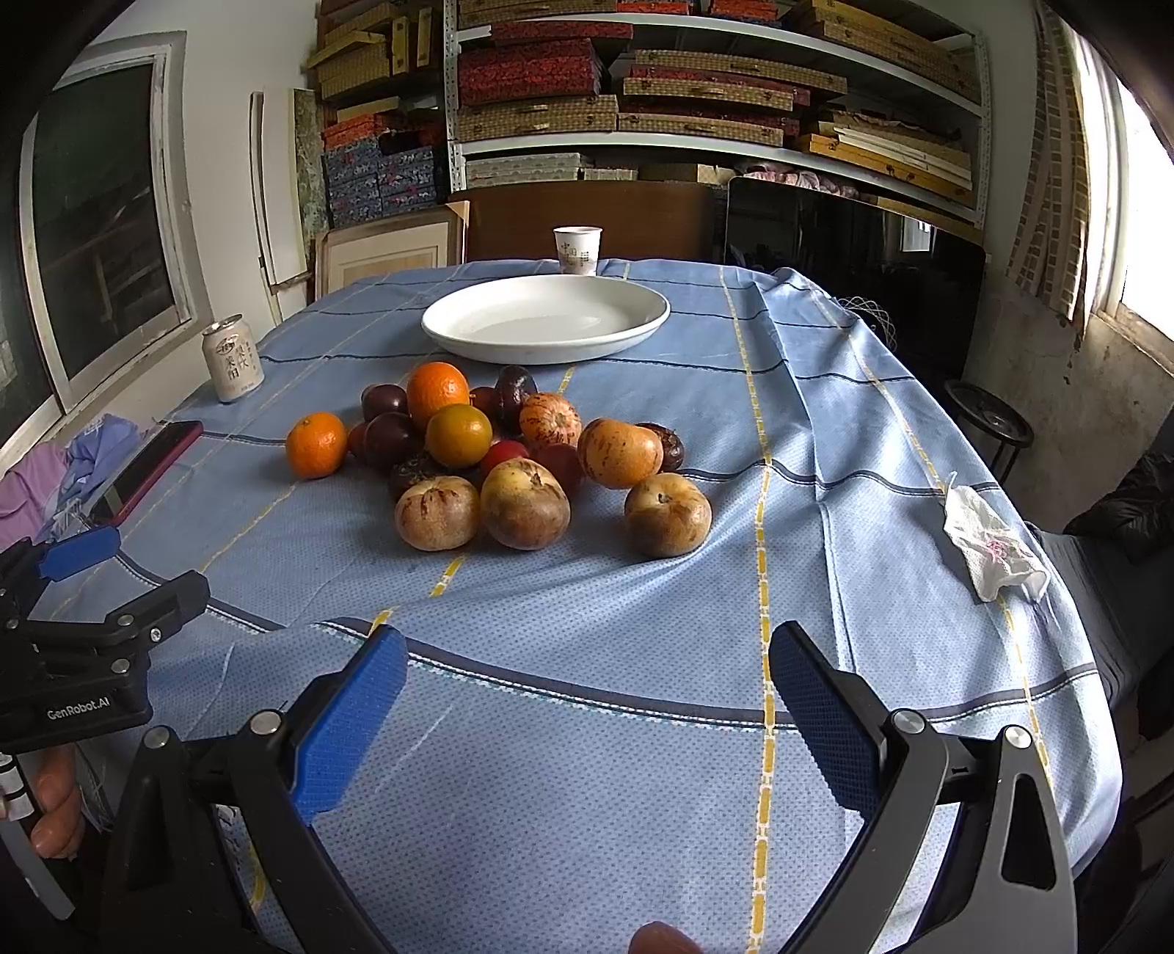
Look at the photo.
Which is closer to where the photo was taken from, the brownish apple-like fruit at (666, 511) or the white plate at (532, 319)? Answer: the brownish apple-like fruit
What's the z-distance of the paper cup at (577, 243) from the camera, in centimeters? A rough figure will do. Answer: 60 centimeters
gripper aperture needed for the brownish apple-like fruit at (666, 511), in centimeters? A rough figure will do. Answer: 4 centimeters
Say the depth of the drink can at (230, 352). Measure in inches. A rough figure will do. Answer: 14 inches
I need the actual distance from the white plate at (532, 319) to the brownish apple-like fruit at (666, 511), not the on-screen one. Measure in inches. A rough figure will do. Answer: 14 inches
